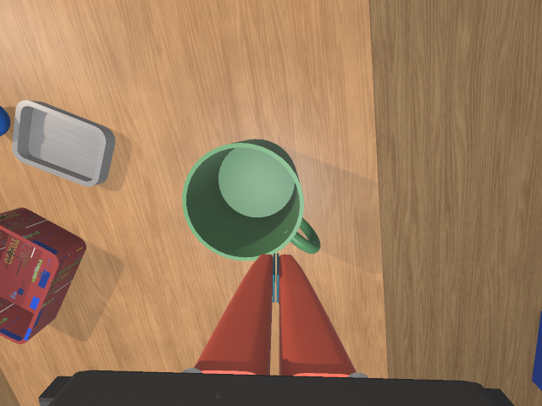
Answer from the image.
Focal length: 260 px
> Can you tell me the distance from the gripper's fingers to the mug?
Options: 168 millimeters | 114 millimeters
168 millimeters
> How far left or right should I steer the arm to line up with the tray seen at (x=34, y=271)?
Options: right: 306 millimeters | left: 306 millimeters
left: 306 millimeters
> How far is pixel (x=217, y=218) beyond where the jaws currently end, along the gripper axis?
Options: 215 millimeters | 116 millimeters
116 millimeters
